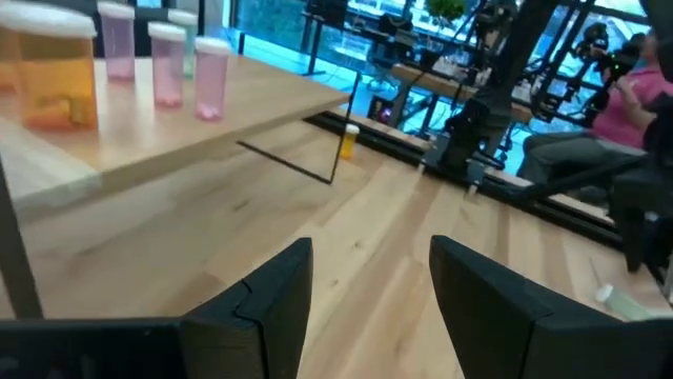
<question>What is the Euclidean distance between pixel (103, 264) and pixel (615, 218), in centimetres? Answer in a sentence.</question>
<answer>Taking depth into account, pixel (103, 264) and pixel (615, 218) are 58.7 cm apart.</answer>
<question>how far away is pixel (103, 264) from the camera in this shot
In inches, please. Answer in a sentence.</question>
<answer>Seen from the camera, pixel (103, 264) lies at a depth of 12.3 in.</answer>
